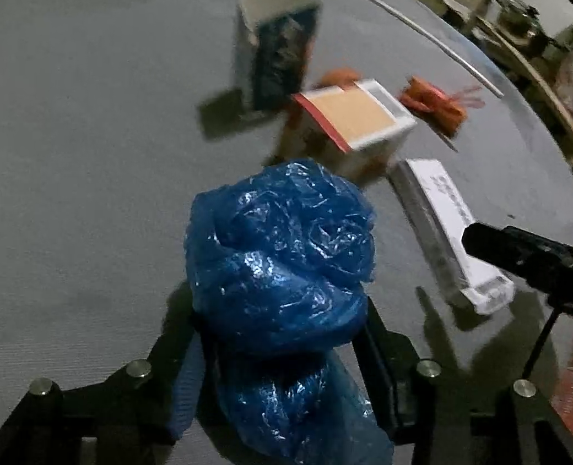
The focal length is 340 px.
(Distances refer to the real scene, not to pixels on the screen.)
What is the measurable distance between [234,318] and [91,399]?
4.5 cm

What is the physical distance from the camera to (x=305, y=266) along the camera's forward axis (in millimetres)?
95

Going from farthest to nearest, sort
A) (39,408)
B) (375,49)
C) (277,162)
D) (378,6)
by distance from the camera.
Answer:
(378,6) > (375,49) > (277,162) > (39,408)

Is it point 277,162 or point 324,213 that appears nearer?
point 324,213

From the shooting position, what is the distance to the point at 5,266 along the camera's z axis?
0.455 ft

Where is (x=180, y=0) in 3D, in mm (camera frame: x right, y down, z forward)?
(-120, -264, 306)

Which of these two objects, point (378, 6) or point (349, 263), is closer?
point (349, 263)

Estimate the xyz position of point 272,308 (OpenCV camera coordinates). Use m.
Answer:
(-0.004, 0.020, 0.088)

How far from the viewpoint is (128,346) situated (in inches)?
5.64

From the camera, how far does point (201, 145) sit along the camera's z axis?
0.693 ft

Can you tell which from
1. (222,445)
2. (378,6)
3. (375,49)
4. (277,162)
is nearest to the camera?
(222,445)

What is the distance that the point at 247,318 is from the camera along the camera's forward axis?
88mm

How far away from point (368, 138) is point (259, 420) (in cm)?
15.5

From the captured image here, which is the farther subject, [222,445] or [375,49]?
[375,49]

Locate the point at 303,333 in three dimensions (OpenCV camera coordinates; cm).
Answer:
(0.5, 2.8, 9.0)

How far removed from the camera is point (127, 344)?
0.472ft

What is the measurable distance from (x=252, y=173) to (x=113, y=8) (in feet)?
0.903

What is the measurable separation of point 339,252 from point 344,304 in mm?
15

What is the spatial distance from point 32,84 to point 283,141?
0.712 feet

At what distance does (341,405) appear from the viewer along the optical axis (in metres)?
0.104

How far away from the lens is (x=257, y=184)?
0.334 ft

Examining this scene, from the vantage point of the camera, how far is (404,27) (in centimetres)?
41.9

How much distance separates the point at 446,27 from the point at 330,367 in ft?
2.099
